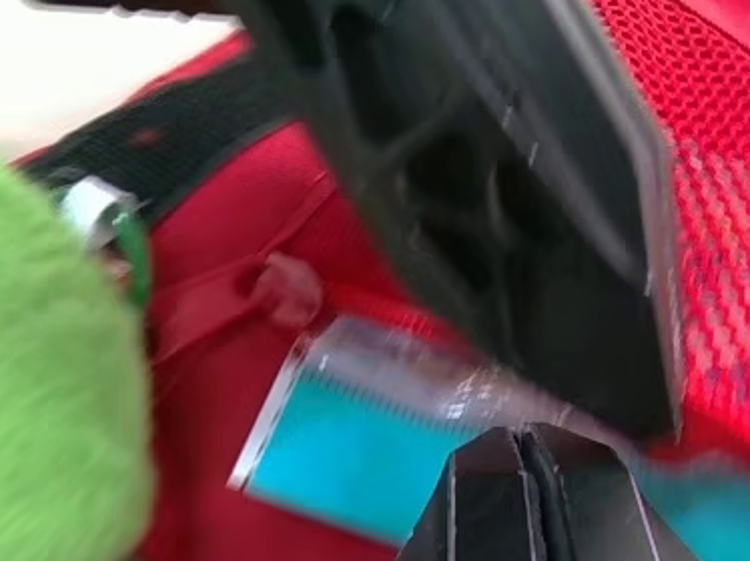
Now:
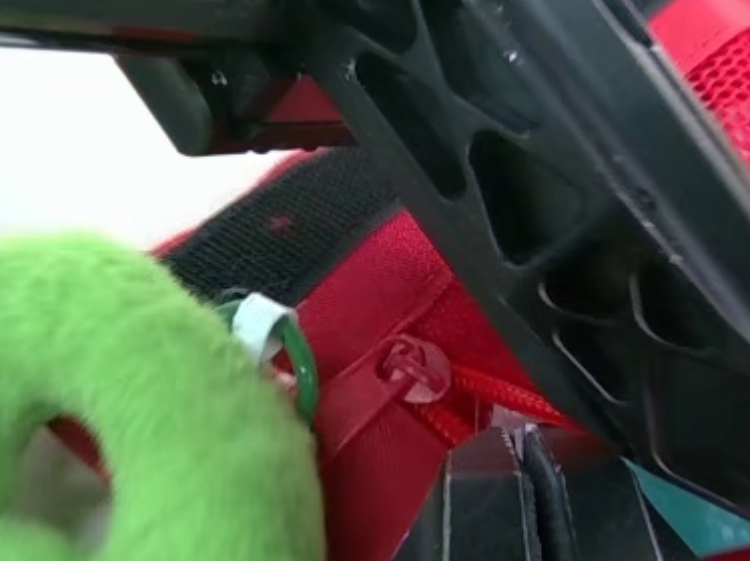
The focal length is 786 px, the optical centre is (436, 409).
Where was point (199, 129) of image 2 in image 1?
out of view
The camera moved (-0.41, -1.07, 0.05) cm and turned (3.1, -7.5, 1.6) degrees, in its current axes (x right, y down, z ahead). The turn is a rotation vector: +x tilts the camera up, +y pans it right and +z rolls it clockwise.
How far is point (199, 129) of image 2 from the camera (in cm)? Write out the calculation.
Same point in image 1: out of view, so can't triangulate
Depth by eye ~ 10.1 cm
